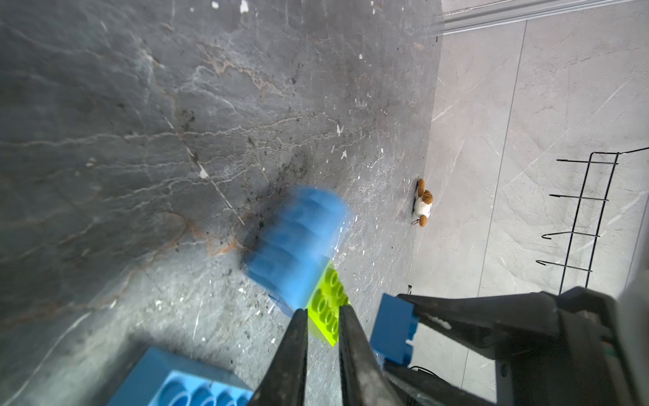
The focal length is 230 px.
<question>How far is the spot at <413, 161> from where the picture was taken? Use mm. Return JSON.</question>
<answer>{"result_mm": 495}</answer>
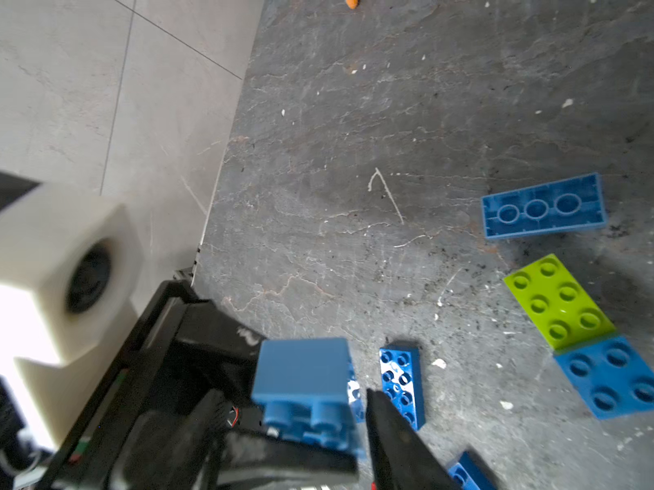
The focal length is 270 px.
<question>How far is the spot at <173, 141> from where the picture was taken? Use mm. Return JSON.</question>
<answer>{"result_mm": 557}</answer>
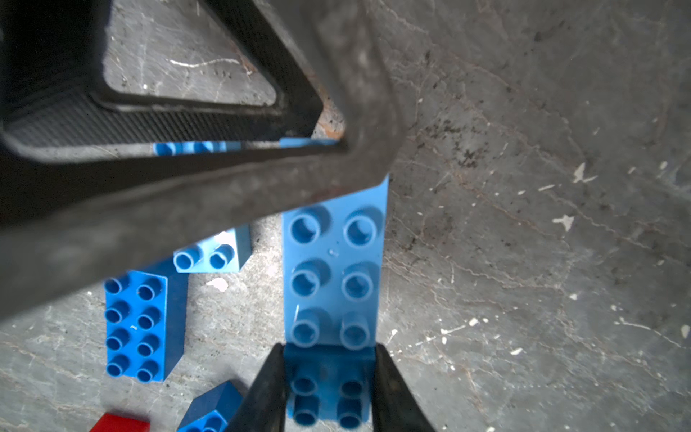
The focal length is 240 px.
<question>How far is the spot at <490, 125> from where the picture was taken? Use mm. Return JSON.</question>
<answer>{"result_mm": 121}</answer>
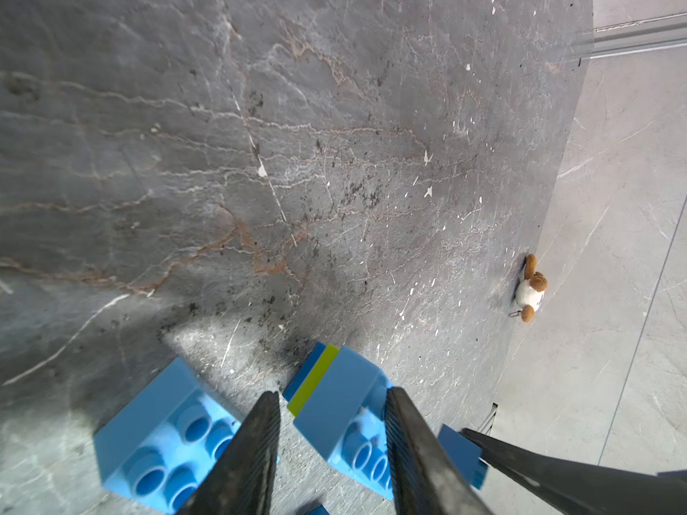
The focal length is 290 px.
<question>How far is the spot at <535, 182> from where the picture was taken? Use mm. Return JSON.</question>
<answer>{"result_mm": 446}</answer>
